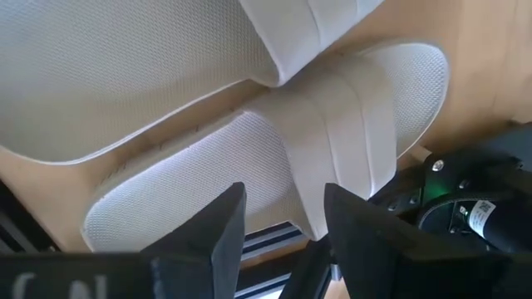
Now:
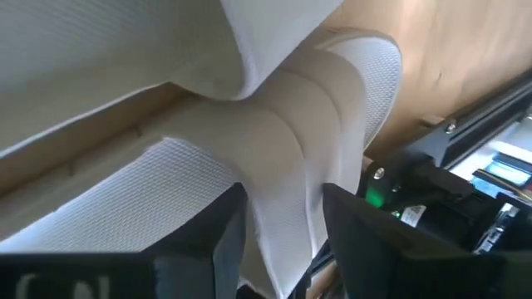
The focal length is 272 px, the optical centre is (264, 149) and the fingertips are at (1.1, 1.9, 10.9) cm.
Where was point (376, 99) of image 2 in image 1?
[426, 95]
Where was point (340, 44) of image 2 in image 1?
[379, 50]
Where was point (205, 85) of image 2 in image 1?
[265, 79]
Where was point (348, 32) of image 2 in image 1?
[389, 40]
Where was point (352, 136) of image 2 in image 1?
[376, 123]
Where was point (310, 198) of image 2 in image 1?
[338, 164]
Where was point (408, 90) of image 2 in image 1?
[483, 89]
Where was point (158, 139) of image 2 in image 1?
[241, 112]
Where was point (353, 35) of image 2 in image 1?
[393, 42]
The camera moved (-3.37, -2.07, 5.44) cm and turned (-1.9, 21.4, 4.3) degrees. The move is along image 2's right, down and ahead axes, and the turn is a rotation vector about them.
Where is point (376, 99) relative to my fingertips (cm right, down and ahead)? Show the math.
Same point in image 1: (426, 95)
Lens distortion: small
Without the rotation = (426, 95) rotated by (1.9, -21.4, -4.3) degrees = (306, 86)
Disparity in x = 306 − 376 = -70 px
Pixels from centre = 306 − 264 = 42 px
Depth = (focal length × move right − pixels from centre × move ahead) / disparity = (272 × (-3.37) − 42 × 5.44) / (-70) = (-916.64 − 228.48) / (-70) = -1145.12 / (-70) = 16.4 cm
Right of the camera = (x − centre x) × depth / focal length = (376 − 264) × 16.4 / 272 = 6.8 cm
Down from the camera = (y − centre y) × depth / focal length = (99 − 149) × 16.4 / 272 = -3.0 cm
Offset = (right, down, depth) − fingertips = (6.8, -3.0, 16.4) − (1.1, 1.9, 10.9) = (5.7, -4.9, 5.5) cm
Between the fingers? no
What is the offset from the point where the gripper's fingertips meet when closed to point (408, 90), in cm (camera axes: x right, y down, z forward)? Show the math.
Same point in image 1: (483, 89)
Lens distortion: small
Without the rotation = (483, 89) rotated by (1.9, -21.4, -4.3) degrees = (346, 81)
Disparity in x = 346 − 408 = -62 px
Pixels from centre = 346 − 264 = 82 px
Depth = (focal length × move right − pixels from centre × move ahead) / disparity = (272 × (-3.37) − 82 × 5.44) / (-62) = (-916.64 − 446.08) / (-62) = -1362.72 / (-62) = 22.0 cm
Right of the camera = (x − centre x) × depth / focal length = (408 − 264) × 22.0 / 272 = 11.6 cm
Down from the camera = (y − centre y) × depth / focal length = (90 − 149) × 22.0 / 272 = -4.8 cm
Offset = (right, down, depth) − fingertips = (11.6, -4.8, 22.0) − (1.1, 1.9, 10.9) = (10.5, -6.7, 11.1) cm
Between the fingers? no
